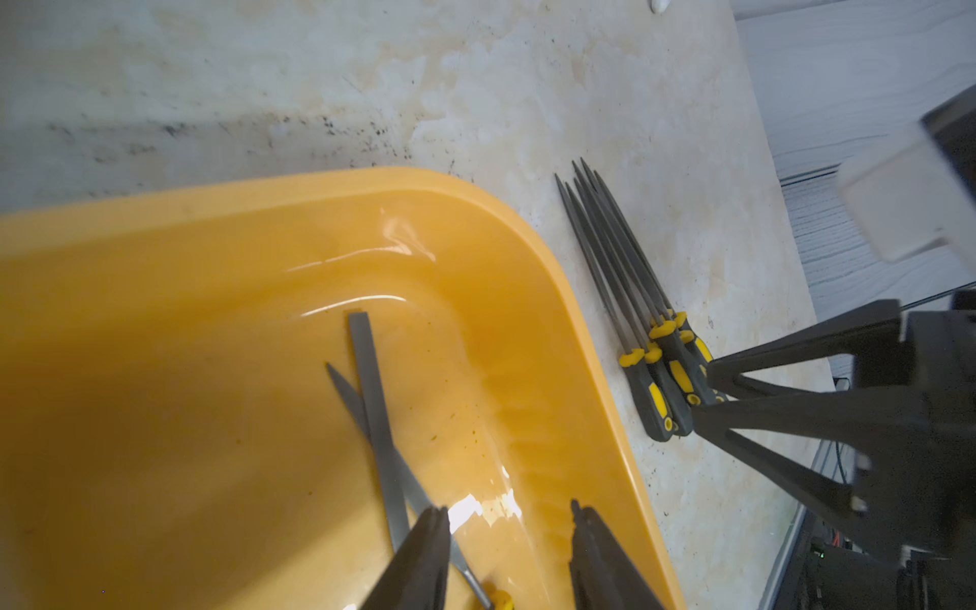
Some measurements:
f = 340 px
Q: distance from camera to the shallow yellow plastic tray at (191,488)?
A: 3.7 inches
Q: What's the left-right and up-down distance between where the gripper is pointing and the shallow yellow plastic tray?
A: left: 3.4 inches, up: 0.2 inches
